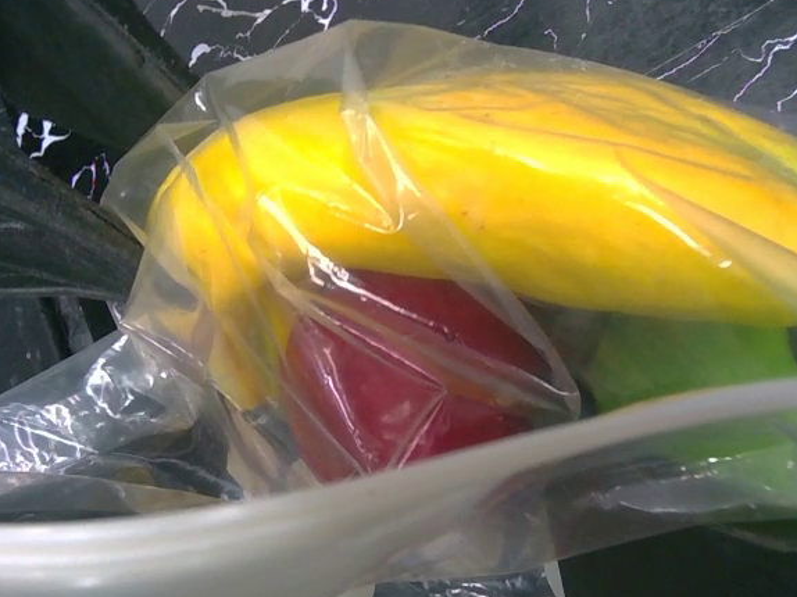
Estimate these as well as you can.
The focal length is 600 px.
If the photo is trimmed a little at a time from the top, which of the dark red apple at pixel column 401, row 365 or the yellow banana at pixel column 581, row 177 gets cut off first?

The yellow banana.

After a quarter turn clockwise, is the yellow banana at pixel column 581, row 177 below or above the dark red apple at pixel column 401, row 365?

Below.

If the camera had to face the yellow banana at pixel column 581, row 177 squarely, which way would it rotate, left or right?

Right.

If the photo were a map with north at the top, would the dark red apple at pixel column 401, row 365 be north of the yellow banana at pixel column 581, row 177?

No.

